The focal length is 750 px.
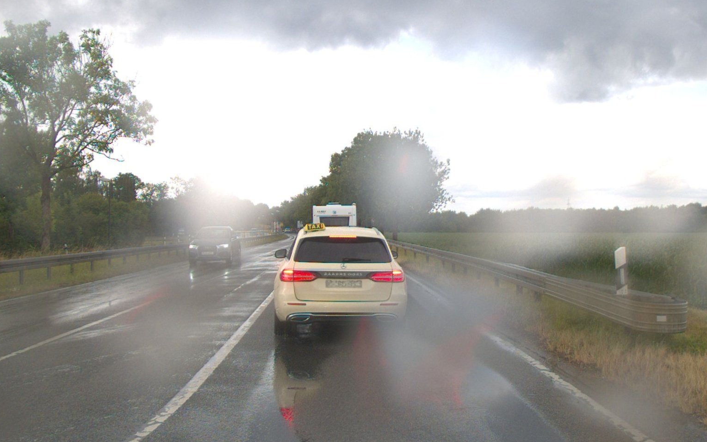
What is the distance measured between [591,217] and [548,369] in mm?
2000

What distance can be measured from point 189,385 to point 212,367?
1268 mm

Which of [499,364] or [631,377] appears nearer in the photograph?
[631,377]

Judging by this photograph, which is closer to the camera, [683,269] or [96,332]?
[96,332]

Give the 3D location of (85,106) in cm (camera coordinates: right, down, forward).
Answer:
(-1316, -539, 3715)

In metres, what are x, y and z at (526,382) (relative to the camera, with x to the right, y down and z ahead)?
(1.69, 1.51, 7.25)

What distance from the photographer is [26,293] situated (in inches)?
722

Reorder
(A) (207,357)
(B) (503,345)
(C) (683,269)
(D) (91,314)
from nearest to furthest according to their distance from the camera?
1. (A) (207,357)
2. (B) (503,345)
3. (D) (91,314)
4. (C) (683,269)

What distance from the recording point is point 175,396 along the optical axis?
675 cm

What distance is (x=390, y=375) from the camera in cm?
763

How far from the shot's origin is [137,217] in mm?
74721

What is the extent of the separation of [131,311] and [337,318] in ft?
19.7

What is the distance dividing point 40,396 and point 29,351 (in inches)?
115

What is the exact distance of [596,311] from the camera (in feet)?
31.9

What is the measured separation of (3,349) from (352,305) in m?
4.47

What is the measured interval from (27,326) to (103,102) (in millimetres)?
23595

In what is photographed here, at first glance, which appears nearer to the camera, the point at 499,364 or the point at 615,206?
the point at 499,364

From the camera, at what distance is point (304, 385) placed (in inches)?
367

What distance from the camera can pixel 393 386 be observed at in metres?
9.26

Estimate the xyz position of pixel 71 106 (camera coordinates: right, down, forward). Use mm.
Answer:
(-13890, -5365, 37269)

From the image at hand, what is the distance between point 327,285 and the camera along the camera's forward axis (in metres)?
9.44

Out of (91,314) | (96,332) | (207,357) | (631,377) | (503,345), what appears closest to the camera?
(631,377)

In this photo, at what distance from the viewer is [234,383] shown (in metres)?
7.28
